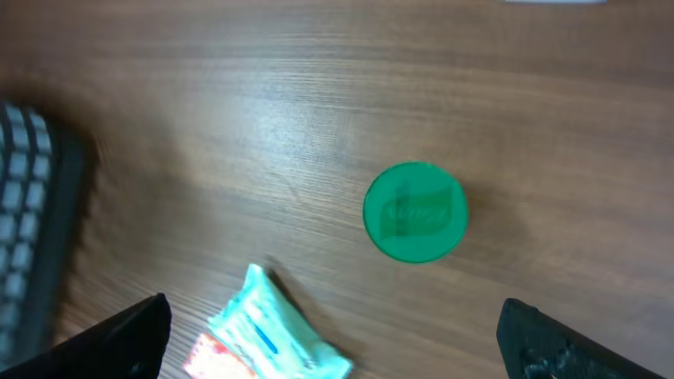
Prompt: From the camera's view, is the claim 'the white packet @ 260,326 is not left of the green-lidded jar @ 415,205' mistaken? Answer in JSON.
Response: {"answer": "yes"}

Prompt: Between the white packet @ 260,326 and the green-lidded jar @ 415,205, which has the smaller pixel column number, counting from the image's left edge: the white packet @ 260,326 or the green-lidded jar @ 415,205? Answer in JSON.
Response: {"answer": "the white packet"}

